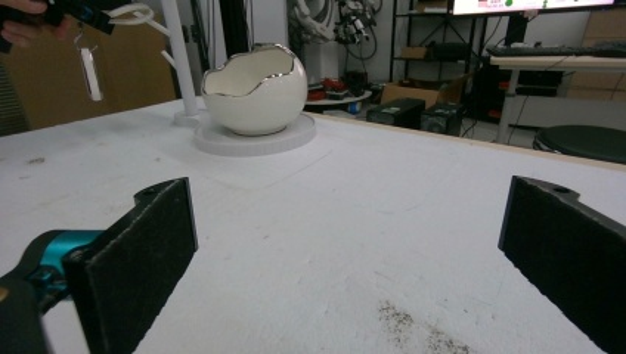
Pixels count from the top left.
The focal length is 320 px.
Estimate depth: the spot at [244, 129]. Answer in centimetres.
39.6
From this vantage point, how far off is the spot at [145, 170]? Answer in centimetres.
35.8
how far the spot at [145, 170] from the spot at [214, 235]
Answer in centimetres.
17.1
Estimate how far the spot at [366, 102] lies from the spot at [490, 223] in the physical scene. Answer in centimetres.
305.4
What's the camera's distance to the spot at [366, 102]? Answer in centimetres.
316.8
Need depth of the spot at [374, 73] from the camera. Answer in centimetres.
327.7
distance from camera to the spot at [490, 223]? Answer in centimetres.
24.0
how far the spot at [374, 73] from the spot at [244, 129]
Answer in centimetres.
313.2
